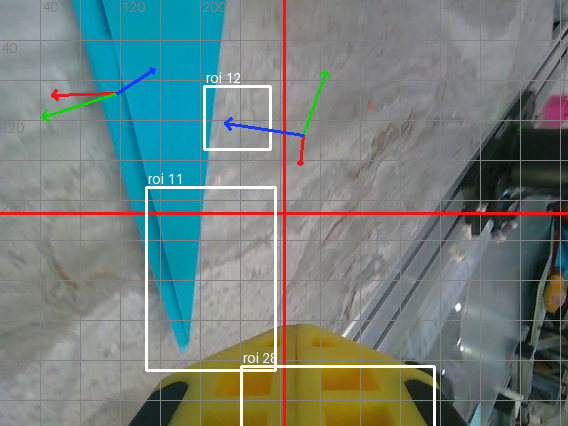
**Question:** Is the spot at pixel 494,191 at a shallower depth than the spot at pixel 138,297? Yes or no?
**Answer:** no

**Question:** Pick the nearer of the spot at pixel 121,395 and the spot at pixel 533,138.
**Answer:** the spot at pixel 121,395

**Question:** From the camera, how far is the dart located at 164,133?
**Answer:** 10.7 centimeters

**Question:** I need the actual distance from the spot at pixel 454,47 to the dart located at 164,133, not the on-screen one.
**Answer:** 23.5 centimeters

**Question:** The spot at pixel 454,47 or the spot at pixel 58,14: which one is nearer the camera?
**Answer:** the spot at pixel 58,14

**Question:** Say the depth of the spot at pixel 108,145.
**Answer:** 10.0 centimeters

